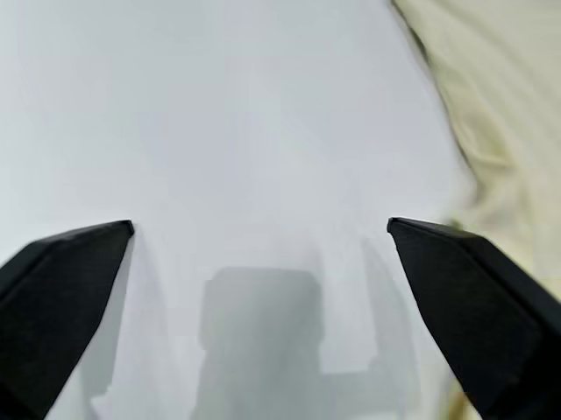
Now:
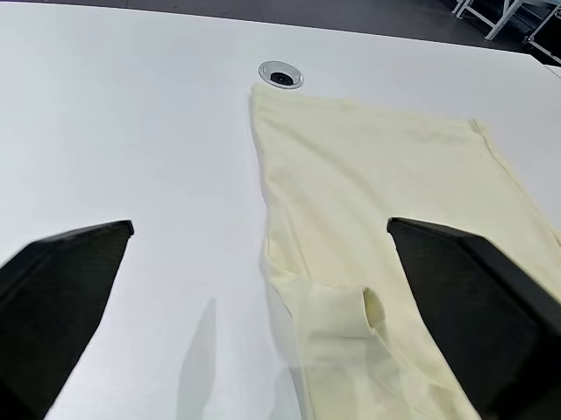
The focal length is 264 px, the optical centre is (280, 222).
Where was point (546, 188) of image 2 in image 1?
out of view
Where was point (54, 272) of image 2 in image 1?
on the gripper
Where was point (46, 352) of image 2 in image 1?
on the gripper
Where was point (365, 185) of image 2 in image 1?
[479, 31]
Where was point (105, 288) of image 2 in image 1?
on the gripper
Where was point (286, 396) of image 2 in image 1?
hidden
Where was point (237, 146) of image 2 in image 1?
out of view
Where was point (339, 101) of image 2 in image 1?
out of view
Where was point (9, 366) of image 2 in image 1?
on the gripper
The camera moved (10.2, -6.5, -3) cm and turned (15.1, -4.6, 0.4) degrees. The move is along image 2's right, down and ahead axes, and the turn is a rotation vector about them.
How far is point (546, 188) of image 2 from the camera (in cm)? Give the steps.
In image 1: out of view, so can't triangulate
Depth by eye ≈ 34.5 cm
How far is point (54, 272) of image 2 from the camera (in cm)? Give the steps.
In image 1: it moves with the camera, so can't triangulate
Depth by eye ≈ 6.3 cm
